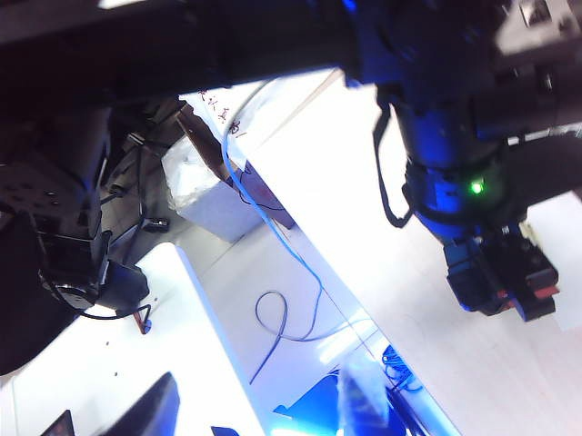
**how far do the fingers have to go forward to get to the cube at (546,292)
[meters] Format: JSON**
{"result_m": 0.120}

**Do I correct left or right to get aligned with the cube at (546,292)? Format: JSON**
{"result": "right"}

